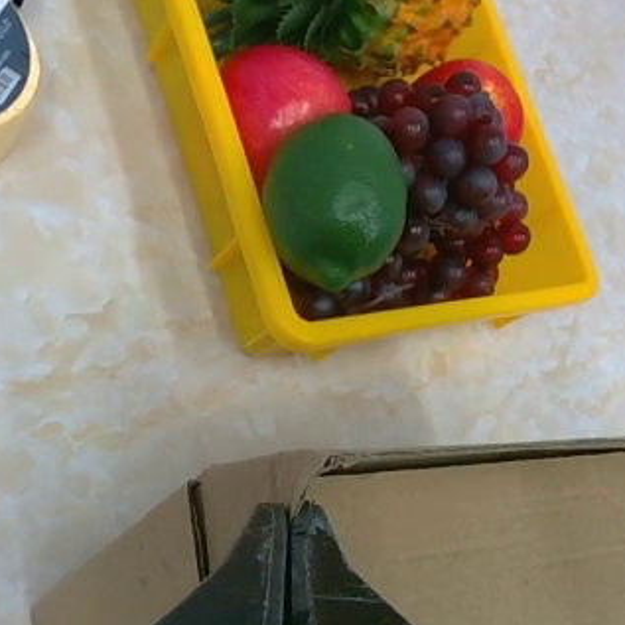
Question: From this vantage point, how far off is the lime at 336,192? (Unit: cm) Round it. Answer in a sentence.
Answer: Seen from the camera, the lime at 336,192 lies at a depth of 33 cm.

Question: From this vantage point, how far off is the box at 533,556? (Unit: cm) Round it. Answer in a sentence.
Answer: The depth of the box at 533,556 is 22 cm.

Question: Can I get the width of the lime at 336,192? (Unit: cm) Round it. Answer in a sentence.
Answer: The estimated width of the lime at 336,192 is 7 cm.

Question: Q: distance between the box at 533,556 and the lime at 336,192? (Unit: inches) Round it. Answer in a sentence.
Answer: The 3D distance between the box at 533,556 and the lime at 336,192 comes to 7 in.

